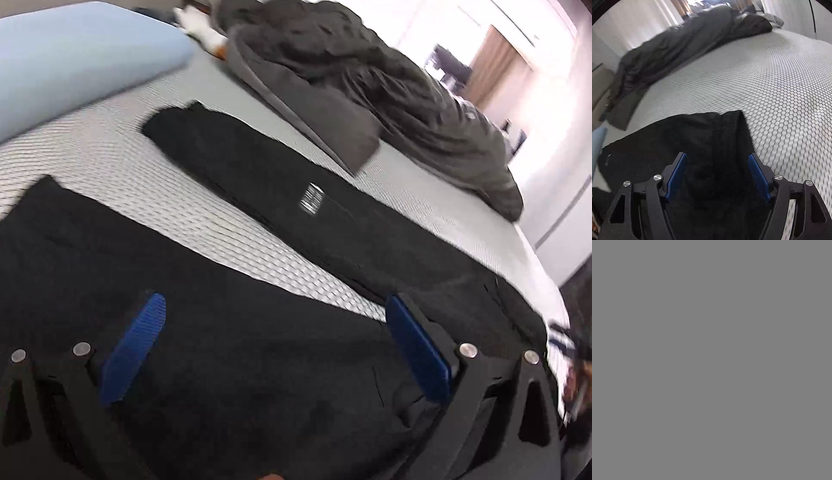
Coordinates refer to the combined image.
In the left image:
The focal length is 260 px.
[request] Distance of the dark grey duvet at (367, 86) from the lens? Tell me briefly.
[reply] 76.4 centimeters from the camera.
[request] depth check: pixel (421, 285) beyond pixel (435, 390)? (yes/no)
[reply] yes
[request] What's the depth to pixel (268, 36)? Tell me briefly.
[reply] That's 73.6 centimeters.
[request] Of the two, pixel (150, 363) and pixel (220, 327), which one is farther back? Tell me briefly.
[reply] Pixel (220, 327) is further.
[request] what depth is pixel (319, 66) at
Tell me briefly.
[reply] I'd estimate 75.3 centimeters.
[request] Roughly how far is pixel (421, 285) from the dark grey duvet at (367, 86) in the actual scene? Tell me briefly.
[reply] About 69.4 centimeters apart.
